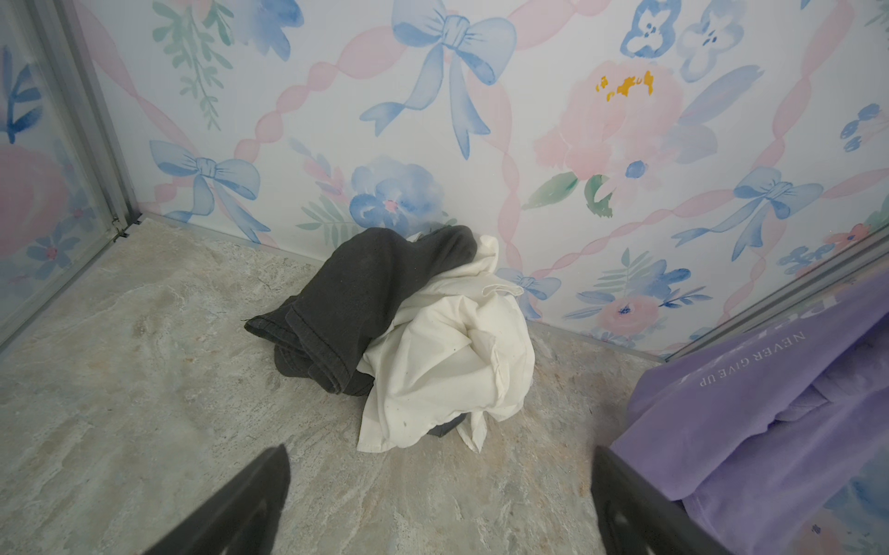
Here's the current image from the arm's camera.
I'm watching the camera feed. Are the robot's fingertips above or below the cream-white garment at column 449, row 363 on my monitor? below
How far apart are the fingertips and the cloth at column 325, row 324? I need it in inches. 9.3 inches
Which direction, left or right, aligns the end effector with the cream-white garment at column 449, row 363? right
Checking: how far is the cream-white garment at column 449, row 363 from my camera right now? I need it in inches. 13.1 inches
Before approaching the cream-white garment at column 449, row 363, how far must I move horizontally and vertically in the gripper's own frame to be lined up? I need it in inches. right by 0.6 inches and down by 5.2 inches
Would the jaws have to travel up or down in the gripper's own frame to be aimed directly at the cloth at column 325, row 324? down
